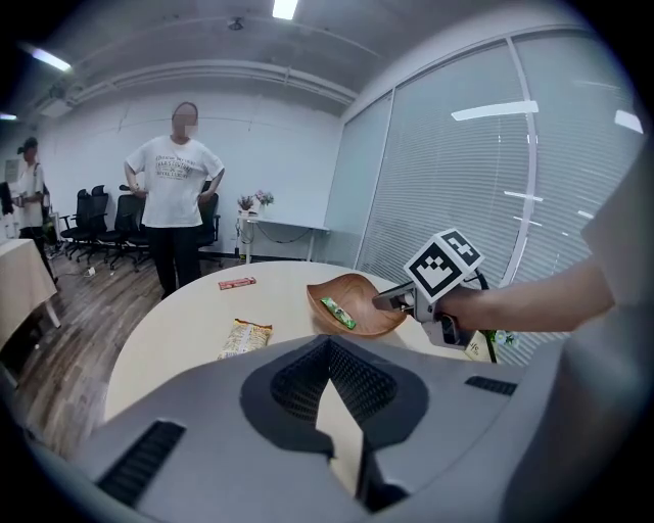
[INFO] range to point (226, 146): 1.68 metres.
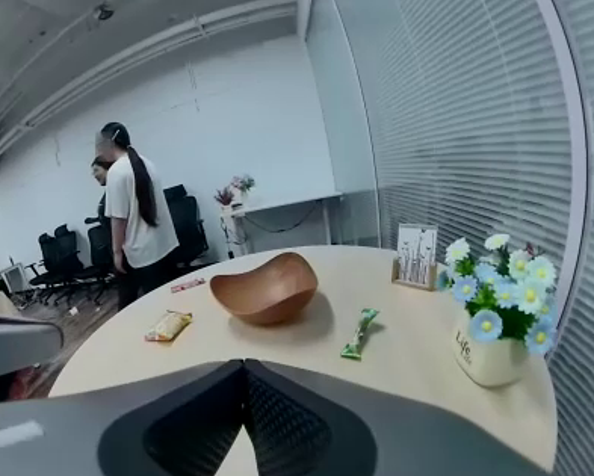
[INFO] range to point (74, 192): 2.41 metres.
